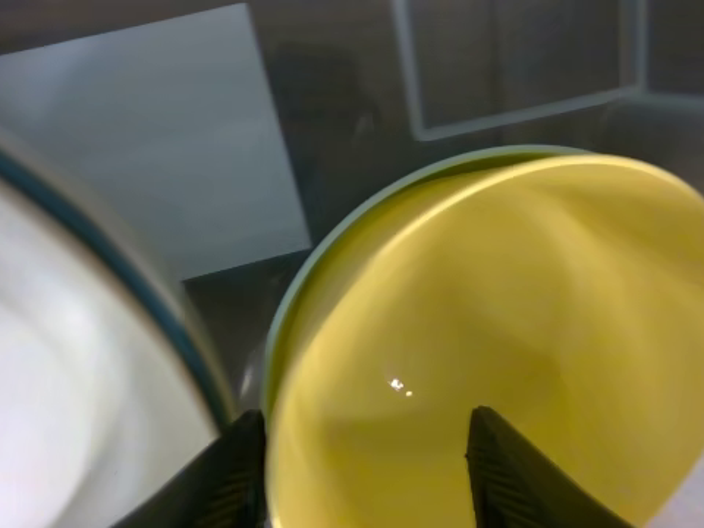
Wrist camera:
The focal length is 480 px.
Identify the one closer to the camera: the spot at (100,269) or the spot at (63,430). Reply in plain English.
Measured from the camera, the closer of the spot at (100,269) and the spot at (63,430) is the spot at (100,269).
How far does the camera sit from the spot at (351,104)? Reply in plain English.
In camera coordinates, the spot at (351,104) has a depth of 5.6 inches.
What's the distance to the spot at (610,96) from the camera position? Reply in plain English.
The spot at (610,96) has a depth from the camera of 6.0 inches.
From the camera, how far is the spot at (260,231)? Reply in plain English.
From where the picture was taken, the spot at (260,231) is about 6.0 inches away.
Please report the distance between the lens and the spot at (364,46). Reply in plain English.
Seen from the camera, the spot at (364,46) lies at a depth of 5.4 inches.
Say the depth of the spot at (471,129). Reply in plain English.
In this image, the depth of the spot at (471,129) is roughly 5.9 inches.
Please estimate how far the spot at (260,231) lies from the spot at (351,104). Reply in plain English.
The spot at (260,231) and the spot at (351,104) are 1.9 inches apart.
